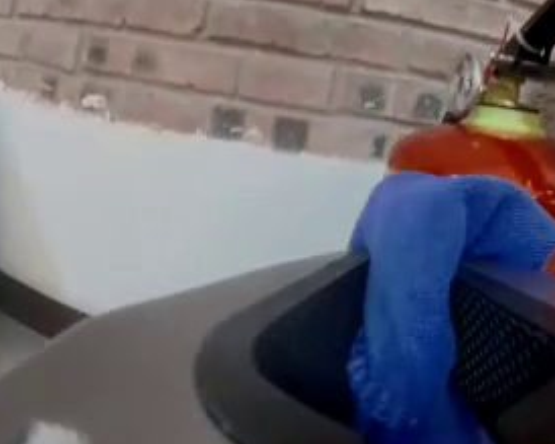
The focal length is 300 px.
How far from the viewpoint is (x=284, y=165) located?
0.376 meters

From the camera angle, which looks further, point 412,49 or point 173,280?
point 173,280

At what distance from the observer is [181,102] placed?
0.378 metres

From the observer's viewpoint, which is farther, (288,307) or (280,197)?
(280,197)

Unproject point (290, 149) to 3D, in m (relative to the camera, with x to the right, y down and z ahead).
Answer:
(0.013, -0.086, 0.371)

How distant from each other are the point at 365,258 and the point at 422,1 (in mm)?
344

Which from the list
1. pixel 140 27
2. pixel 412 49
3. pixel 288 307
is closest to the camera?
pixel 288 307

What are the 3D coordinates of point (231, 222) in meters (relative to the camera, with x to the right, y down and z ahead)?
(-0.054, 0.001, 0.399)

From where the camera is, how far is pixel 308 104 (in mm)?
346

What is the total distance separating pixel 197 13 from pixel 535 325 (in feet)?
1.377

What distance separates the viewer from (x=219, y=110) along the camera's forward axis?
37.2cm

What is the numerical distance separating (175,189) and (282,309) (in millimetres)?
353

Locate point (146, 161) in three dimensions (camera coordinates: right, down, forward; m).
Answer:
(-0.168, -0.068, 0.404)

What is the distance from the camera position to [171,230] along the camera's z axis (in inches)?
16.29

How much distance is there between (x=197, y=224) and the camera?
0.406 metres

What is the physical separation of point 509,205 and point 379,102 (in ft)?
0.945

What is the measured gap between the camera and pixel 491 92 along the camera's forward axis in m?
0.118

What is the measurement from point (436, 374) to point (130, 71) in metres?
0.440

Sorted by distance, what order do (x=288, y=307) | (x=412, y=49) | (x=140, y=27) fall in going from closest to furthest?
1. (x=288, y=307)
2. (x=412, y=49)
3. (x=140, y=27)

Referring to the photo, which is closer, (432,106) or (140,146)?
(432,106)

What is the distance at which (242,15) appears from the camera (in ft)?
1.053

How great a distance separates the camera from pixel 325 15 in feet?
0.990

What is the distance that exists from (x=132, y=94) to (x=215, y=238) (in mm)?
209
